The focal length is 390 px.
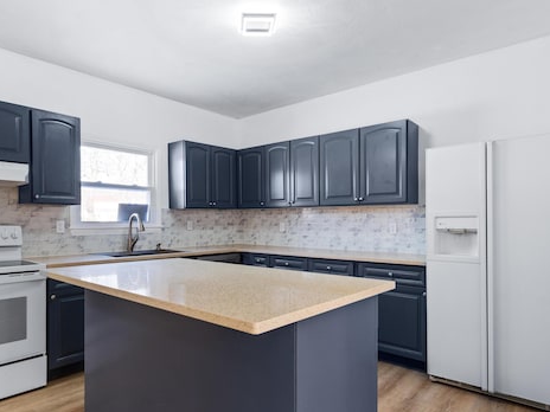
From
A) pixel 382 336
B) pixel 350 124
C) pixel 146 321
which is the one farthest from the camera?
pixel 350 124

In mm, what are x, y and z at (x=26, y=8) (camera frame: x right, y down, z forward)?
(-1652, -1308, 2588)

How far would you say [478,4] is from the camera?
2669 millimetres

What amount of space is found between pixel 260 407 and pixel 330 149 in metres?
3.02

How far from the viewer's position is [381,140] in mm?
3645

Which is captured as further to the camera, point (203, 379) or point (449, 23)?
point (449, 23)

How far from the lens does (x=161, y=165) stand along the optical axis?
4426 millimetres

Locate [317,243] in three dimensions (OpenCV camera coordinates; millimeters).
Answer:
(483, 438, 4517)

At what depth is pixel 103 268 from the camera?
2.17 meters

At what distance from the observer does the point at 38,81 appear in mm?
3405

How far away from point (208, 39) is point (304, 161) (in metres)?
1.67

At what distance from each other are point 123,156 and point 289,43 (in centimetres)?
214

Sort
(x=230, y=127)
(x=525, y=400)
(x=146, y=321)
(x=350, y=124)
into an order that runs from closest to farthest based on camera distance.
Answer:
1. (x=146, y=321)
2. (x=525, y=400)
3. (x=350, y=124)
4. (x=230, y=127)

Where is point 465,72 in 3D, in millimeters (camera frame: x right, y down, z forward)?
(1677, -1173, 3566)

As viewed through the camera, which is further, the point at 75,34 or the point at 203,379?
the point at 75,34

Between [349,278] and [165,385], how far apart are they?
0.96 metres

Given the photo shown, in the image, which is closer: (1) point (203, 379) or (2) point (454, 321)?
(1) point (203, 379)

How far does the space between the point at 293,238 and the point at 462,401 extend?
255 cm

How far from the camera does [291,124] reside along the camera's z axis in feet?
15.9

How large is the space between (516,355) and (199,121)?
4011 mm

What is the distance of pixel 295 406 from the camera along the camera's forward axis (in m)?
1.27

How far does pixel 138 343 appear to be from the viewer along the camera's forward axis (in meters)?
1.84

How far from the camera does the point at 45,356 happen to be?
277 centimetres
